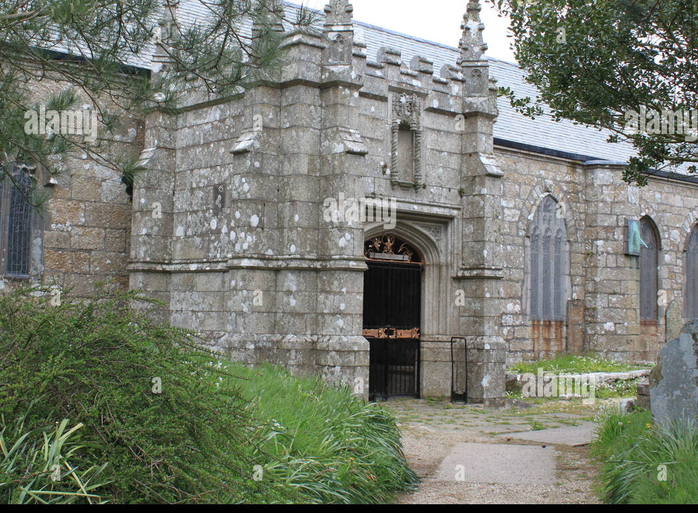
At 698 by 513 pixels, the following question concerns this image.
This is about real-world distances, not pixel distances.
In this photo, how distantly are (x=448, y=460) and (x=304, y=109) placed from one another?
5953 mm

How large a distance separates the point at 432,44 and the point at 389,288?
30.5 feet

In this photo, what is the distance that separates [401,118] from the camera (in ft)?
46.0

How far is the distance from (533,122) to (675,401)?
13829 millimetres

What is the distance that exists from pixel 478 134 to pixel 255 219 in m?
4.49

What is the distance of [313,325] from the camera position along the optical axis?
12580mm

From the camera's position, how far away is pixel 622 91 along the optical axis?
9489 millimetres

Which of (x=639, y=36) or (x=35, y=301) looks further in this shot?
(x=639, y=36)

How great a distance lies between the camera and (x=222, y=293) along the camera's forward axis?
13.0 meters

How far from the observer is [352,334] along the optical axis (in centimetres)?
1250

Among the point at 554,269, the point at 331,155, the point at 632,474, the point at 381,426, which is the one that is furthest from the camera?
the point at 554,269

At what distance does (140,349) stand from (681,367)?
4.93 m

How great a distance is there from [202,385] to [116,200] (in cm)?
894

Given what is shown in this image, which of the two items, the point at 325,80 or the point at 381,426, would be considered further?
the point at 325,80

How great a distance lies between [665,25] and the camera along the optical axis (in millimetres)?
8851

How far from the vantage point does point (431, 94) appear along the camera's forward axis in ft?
47.1

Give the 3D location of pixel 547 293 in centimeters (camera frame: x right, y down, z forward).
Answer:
(452, 83, 1959)

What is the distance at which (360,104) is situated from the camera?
13.6 metres

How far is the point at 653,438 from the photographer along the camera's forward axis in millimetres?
7600

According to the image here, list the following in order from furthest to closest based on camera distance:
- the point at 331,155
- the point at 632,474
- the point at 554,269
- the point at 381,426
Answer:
the point at 554,269, the point at 331,155, the point at 381,426, the point at 632,474

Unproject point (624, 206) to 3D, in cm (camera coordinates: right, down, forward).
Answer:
(650, -118, 2022)

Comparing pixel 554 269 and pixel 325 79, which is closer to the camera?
pixel 325 79

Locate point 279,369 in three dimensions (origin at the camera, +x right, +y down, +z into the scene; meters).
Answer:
(-0.89, 1.43, 11.01)
